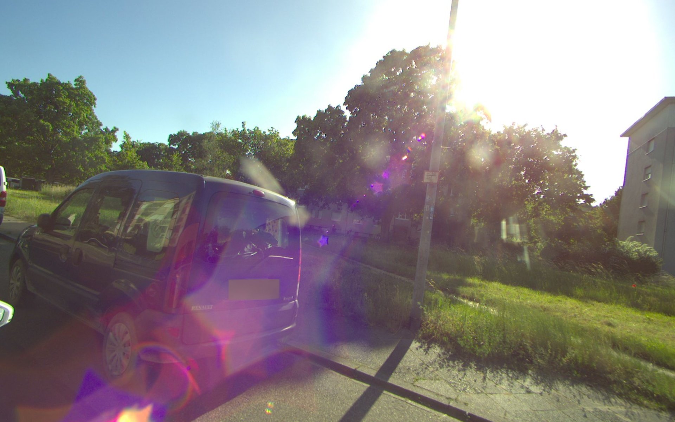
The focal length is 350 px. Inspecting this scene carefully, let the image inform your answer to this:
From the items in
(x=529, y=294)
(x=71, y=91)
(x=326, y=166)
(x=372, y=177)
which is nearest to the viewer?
(x=529, y=294)

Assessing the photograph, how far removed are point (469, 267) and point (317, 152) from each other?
15.8 metres

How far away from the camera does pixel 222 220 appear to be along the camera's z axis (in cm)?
282

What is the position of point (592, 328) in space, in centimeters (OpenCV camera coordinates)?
(462, 189, 632)

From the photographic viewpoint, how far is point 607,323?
6979 millimetres

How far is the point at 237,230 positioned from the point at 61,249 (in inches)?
81.5

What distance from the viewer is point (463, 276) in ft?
39.2

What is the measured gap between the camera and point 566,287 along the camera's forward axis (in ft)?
36.5

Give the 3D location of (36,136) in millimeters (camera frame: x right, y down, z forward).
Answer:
(-33059, -8764, 37835)

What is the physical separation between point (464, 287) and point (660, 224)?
3349cm

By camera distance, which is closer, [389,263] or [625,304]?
[625,304]

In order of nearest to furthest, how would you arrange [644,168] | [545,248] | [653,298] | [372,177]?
[653,298] → [372,177] → [545,248] → [644,168]

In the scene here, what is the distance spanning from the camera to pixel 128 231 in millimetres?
2954

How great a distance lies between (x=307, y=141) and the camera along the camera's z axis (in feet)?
84.7

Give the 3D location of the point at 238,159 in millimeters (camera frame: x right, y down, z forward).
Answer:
(-11337, -6554, 38987)

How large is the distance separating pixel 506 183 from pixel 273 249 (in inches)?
1317

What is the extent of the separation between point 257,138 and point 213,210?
38992mm

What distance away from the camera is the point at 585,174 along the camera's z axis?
136ft

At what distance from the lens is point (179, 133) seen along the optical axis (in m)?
71.8

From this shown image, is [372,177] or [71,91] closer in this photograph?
[372,177]

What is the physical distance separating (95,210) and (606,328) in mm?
8240

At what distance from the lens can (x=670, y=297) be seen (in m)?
11.1

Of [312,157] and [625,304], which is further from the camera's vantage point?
[312,157]
